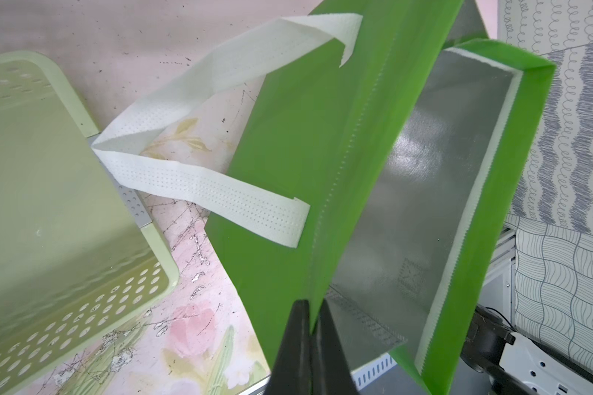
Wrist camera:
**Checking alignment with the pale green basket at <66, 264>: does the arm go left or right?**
left

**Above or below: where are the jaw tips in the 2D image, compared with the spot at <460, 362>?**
above

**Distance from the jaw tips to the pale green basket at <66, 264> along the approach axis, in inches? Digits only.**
5.2

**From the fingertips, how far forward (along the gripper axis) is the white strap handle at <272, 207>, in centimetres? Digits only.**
4.2

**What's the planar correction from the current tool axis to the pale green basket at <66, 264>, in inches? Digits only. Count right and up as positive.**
(-10.1, -4.4)

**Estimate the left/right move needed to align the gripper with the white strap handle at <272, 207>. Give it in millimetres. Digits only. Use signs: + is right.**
-18

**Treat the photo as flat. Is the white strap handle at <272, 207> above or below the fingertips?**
above

